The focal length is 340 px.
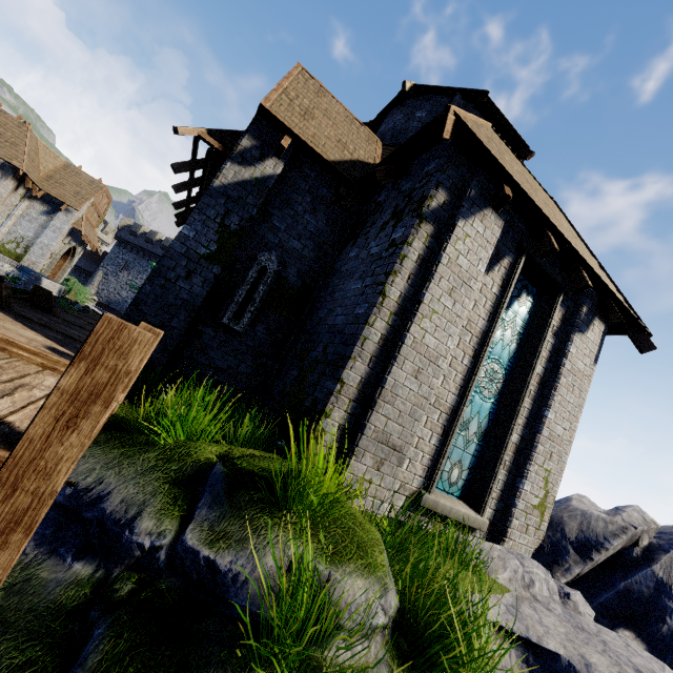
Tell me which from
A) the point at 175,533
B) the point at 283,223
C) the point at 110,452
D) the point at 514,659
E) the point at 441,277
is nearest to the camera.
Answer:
the point at 175,533

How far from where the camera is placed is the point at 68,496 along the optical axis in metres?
3.11

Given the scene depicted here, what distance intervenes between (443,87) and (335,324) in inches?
387

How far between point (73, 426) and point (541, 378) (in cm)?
763

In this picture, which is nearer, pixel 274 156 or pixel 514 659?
pixel 514 659

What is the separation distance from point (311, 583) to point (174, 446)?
6.79ft

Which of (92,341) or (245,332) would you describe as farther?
(245,332)

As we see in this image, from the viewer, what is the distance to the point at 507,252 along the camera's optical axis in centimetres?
645

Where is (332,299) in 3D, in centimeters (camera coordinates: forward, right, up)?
(681, -7, 76)

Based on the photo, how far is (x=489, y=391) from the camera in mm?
6555

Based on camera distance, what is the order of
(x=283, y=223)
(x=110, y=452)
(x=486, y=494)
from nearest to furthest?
(x=110, y=452), (x=486, y=494), (x=283, y=223)

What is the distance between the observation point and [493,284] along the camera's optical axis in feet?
20.7

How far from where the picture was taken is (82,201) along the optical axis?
25.4 meters

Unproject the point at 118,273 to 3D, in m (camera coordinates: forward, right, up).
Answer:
(45.84, -29.73, 8.52)

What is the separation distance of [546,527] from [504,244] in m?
5.97

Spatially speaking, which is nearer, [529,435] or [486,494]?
[486,494]

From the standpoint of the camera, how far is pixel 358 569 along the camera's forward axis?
2711mm

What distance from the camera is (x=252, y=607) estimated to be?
249 centimetres

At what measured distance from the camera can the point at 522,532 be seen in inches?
254

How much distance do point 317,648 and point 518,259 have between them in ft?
21.8

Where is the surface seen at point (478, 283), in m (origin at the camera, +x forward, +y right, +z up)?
(5.87, 2.49, 0.93)

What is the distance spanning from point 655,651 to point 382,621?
7152mm

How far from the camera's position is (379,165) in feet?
22.4
